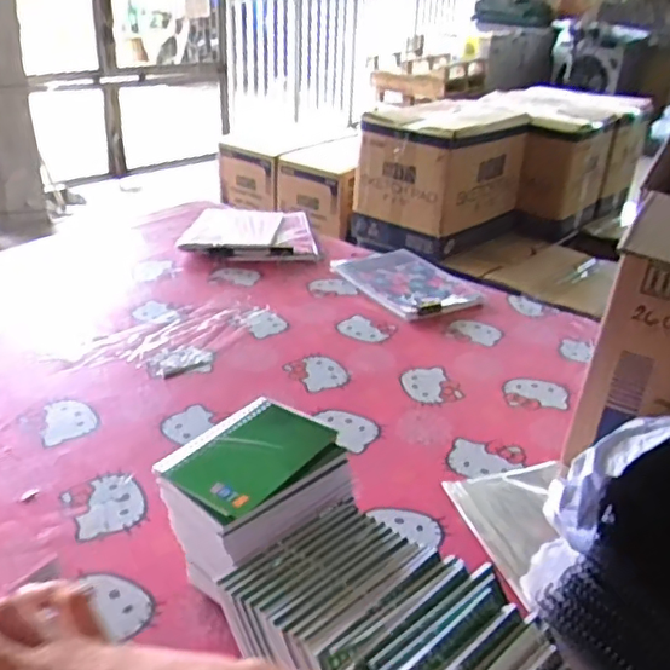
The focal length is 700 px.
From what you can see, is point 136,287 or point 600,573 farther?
point 136,287

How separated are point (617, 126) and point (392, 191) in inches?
35.86

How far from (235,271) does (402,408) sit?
0.45 metres

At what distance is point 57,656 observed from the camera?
0.30m

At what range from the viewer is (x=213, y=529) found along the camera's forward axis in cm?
51.3

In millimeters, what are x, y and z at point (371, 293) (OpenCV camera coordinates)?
(57, -65, 1088)

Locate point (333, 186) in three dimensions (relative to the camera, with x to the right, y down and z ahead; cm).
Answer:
(-0.6, -49.4, 234.7)

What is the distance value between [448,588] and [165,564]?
9.41 inches

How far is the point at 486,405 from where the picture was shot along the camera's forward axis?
32.88 inches

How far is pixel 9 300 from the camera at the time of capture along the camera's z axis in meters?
1.03

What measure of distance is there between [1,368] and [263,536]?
19.29 inches

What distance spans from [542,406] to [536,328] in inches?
8.54

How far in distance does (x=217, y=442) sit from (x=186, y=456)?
2.8 centimetres

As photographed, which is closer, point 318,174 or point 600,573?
point 600,573

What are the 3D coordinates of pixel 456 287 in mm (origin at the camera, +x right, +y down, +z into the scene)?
(192, -75, 1112)

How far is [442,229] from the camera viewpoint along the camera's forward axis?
79.75 inches

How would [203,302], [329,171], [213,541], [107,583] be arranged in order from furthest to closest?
[329,171]
[203,302]
[107,583]
[213,541]

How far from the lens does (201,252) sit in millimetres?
1182

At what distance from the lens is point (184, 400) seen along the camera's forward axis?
814mm

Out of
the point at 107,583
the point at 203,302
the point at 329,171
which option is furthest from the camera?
the point at 329,171

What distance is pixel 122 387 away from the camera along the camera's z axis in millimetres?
829

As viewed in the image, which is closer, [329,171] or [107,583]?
[107,583]

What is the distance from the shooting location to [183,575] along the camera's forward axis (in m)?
0.58
